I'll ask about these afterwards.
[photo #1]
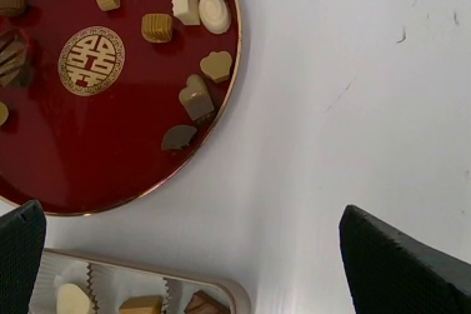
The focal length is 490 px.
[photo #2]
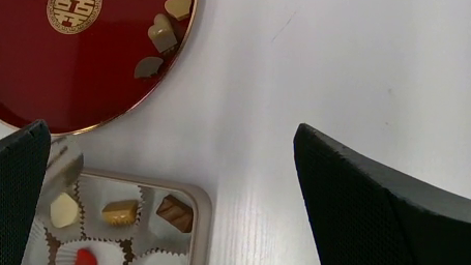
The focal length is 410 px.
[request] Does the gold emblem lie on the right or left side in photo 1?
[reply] left
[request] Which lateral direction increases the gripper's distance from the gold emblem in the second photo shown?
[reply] right
